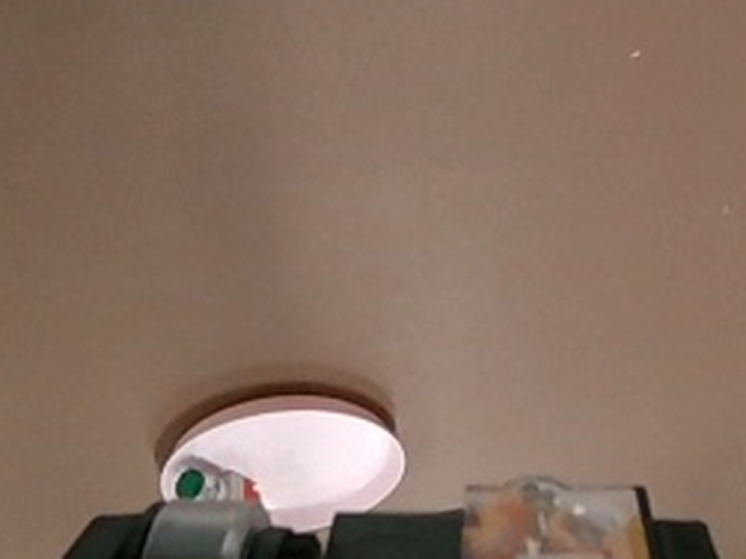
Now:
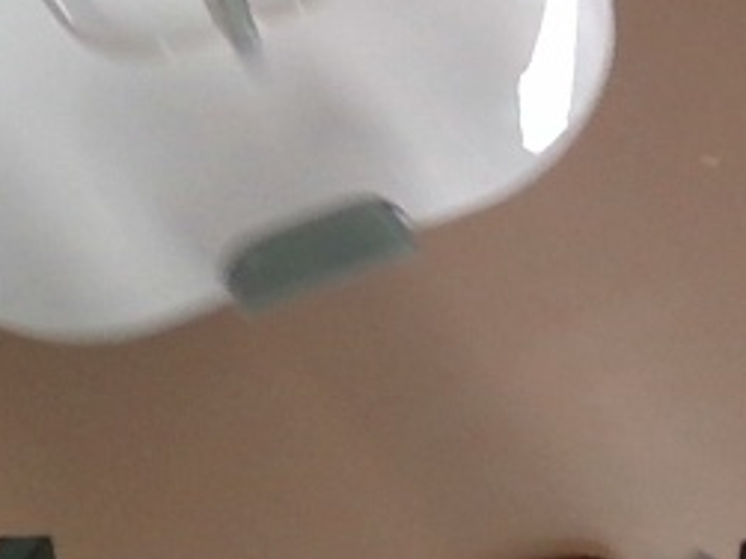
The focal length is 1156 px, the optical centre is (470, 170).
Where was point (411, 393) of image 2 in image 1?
[261, 173]
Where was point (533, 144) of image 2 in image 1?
out of view
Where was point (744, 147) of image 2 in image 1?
[672, 55]
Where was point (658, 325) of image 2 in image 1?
[521, 198]
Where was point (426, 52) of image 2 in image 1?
out of view
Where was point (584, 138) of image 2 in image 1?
out of view
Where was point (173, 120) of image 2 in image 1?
out of view
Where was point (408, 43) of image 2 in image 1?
out of view
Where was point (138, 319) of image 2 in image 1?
out of view
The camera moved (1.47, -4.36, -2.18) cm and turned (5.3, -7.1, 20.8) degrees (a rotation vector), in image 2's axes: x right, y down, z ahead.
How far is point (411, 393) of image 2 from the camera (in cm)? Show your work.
In image 1: (261, 173)
Lens distortion: small
Without the rotation = (261, 173) rotated by (-5.3, 7.1, -20.8) degrees = (436, 325)
Disparity in y = 325 - 393 = -68 px
Pixels from centre = 325 - 170 = 155 px
Depth = (focal length · move down - pixels from centre · move ahead) / disparity = (1156 · (-4.36) - 155 · (-2.18)) / (-68) = (-5040.16 - (-337.9)) / (-68) = -4702.26 / (-68) = 69.2 cm
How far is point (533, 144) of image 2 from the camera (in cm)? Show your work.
In image 1: out of view, so can't triangulate
Depth ≈ 39.8 cm
